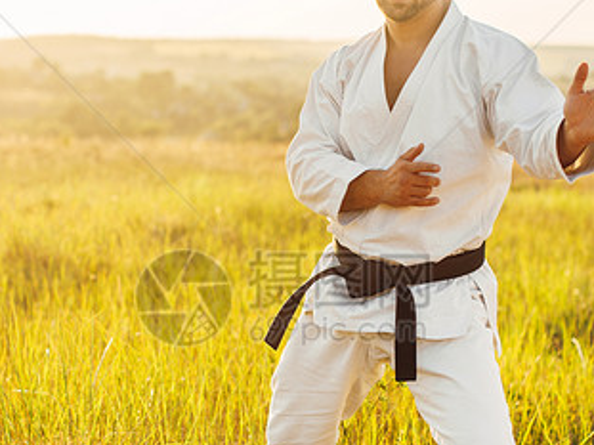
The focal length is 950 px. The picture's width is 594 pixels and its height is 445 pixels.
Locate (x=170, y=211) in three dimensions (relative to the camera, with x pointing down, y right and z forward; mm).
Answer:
(-89, -1090, 8201)

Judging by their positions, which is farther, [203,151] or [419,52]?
[203,151]

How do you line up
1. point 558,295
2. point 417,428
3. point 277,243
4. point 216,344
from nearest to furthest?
point 417,428, point 216,344, point 558,295, point 277,243

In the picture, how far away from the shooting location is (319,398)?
2822 mm

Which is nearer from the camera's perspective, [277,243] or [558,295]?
[558,295]

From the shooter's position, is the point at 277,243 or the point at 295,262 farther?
the point at 277,243

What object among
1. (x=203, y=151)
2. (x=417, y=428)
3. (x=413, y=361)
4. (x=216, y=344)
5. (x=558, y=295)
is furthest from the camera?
(x=203, y=151)

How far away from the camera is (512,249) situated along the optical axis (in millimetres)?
7099

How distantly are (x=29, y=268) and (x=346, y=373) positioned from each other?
3.71 m

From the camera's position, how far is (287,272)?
5.94m

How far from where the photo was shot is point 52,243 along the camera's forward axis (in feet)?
21.2

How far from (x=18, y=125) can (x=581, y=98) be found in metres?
26.5

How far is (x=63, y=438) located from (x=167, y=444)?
1.15 feet

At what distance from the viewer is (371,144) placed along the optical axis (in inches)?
113

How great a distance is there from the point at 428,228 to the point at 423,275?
140 millimetres

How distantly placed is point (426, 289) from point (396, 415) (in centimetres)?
102

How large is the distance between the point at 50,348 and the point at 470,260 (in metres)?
1.82

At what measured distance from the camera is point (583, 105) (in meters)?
2.46

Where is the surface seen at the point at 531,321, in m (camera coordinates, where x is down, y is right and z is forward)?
(0.50, 1.17, 4.70)

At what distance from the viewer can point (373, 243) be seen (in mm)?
2794

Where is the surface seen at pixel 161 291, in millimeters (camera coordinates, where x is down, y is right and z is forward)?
(396, -772, 5363)

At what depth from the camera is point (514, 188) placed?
1267cm

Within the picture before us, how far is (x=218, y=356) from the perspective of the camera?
4.01 metres
